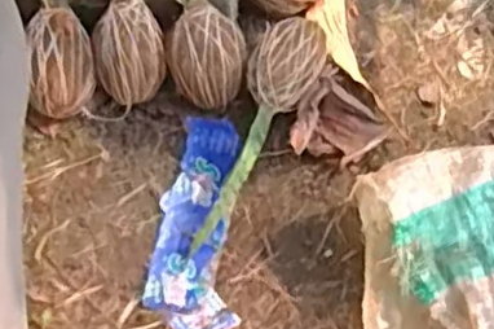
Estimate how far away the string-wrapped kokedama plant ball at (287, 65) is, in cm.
69.5
